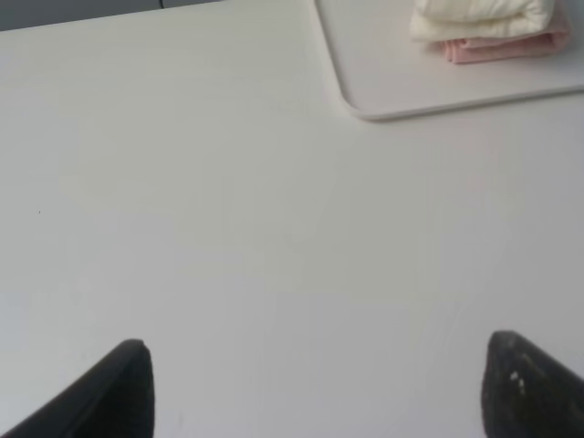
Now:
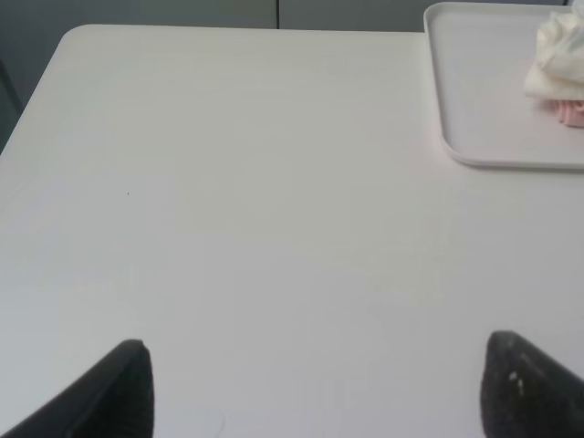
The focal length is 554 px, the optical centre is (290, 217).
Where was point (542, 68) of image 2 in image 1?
[423, 13]
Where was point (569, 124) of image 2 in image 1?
[457, 62]
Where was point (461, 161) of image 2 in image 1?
[363, 118]
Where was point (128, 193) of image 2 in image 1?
[39, 212]
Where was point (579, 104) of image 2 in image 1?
[464, 42]
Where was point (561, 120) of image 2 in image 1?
[449, 59]
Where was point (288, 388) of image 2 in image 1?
[235, 373]
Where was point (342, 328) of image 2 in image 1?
[276, 305]
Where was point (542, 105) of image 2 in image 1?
[429, 47]
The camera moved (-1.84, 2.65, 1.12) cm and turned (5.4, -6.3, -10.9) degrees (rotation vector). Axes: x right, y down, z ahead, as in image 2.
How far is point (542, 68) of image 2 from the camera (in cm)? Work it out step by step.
In image 1: (423, 13)
Lens distortion: small
Corrected for the turn = (423, 13) rotated by (-5.4, 6.3, 10.9) degrees = (517, 98)
Disparity in y = 98 - 68 = 30 px
Pixels from centre = 98 - 217 = -119 px
Depth = (focal length * move down - pixels from centre * move ahead) / disparity = (554 * 2.65 - (-119) * 1.12) / 30 = (1468.1 - (-133.28)) / 30 = 1601.38 / 30 = 53.4 cm
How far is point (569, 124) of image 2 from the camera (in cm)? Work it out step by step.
In image 1: (457, 62)
Lens distortion: small
Corrected for the turn = (457, 62) rotated by (-5.4, 6.3, 10.9) degrees = (544, 152)
Disparity in y = 152 - 124 = 28 px
Pixels from centre = 152 - 217 = -65 px
Depth = (focal length * move down - pixels from centre * move ahead) / disparity = (554 * 2.65 - (-65) * 1.12) / 28 = (1468.1 - (-72.8)) / 28 = 1540.9 / 28 = 55.0 cm
